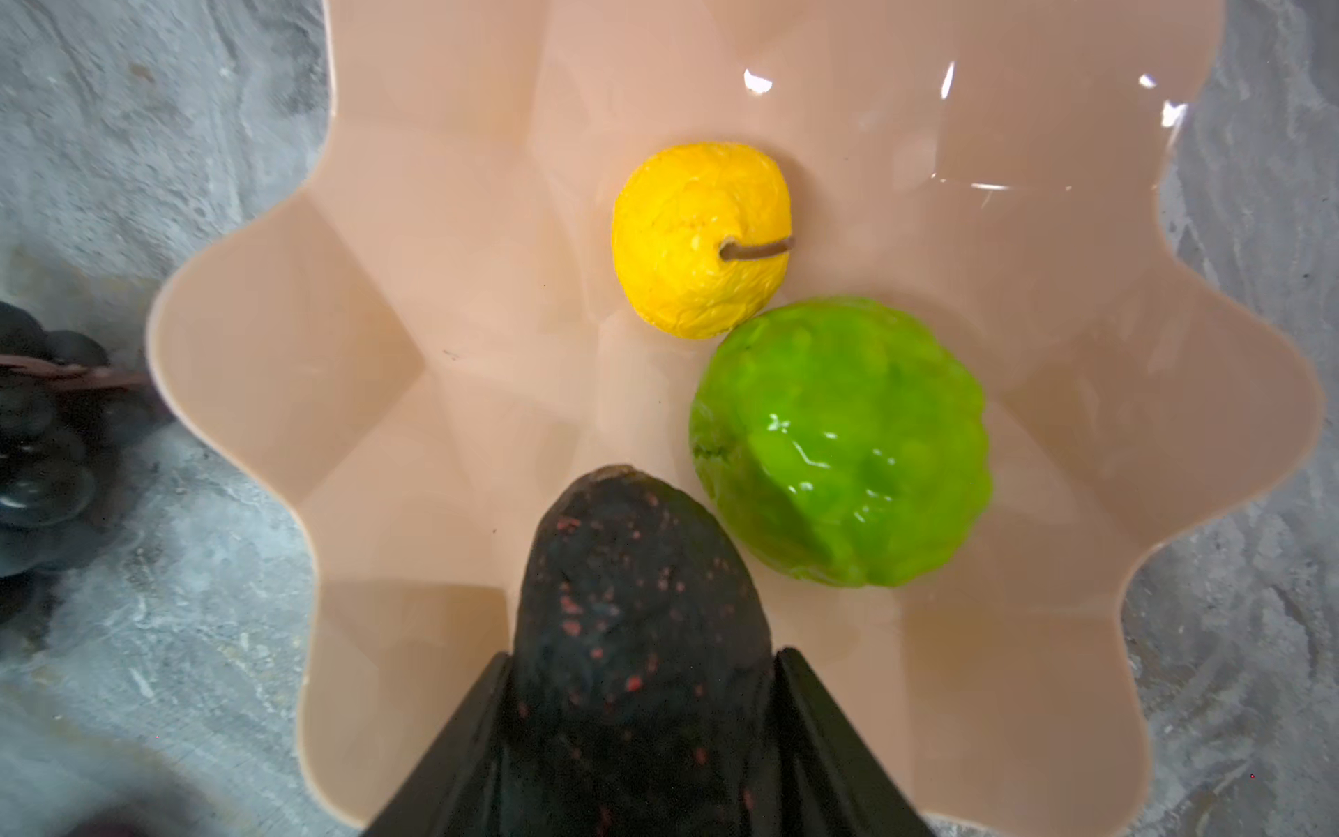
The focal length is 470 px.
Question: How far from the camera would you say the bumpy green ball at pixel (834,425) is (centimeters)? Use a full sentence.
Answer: From where the picture was taken, the bumpy green ball at pixel (834,425) is about 9.9 centimeters away.

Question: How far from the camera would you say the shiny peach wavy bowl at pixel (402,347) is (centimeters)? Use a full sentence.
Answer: From where the picture was taken, the shiny peach wavy bowl at pixel (402,347) is about 13.2 centimeters away.

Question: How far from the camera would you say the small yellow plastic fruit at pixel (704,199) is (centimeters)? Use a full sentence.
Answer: From where the picture was taken, the small yellow plastic fruit at pixel (704,199) is about 10.7 centimeters away.

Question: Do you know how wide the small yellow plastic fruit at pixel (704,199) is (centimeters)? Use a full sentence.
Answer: To grasp the small yellow plastic fruit at pixel (704,199), the gripper must open about 4.3 centimeters.

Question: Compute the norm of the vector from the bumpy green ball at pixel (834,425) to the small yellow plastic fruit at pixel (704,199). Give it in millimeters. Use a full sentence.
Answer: distance from the bumpy green ball at pixel (834,425) to the small yellow plastic fruit at pixel (704,199) is roughly 56 millimeters

